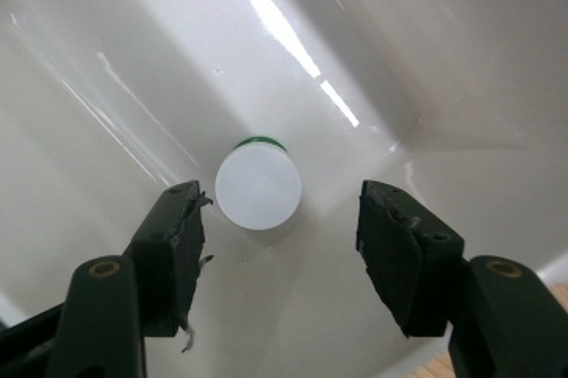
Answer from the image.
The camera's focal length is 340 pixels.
How wide must the gripper open to fit around the small bottle?
approximately 39mm

From where this photo was taken, how far away is the small bottle?
approximately 155mm

